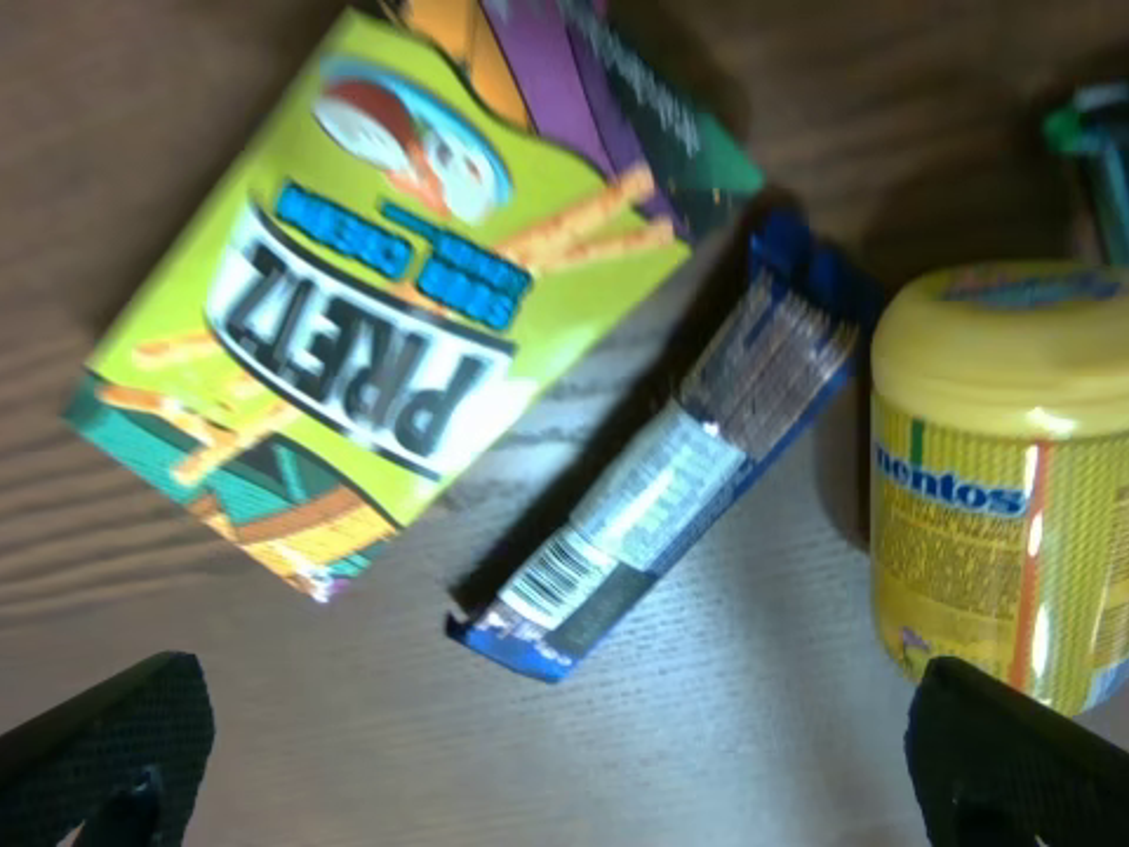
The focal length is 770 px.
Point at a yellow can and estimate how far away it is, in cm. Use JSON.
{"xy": [1033, 354], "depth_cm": 13.7}
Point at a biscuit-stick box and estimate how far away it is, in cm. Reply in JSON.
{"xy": [481, 179], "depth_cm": 15.1}
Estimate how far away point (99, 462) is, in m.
0.213
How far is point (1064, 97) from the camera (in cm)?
16.5
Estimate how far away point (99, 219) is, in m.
0.185
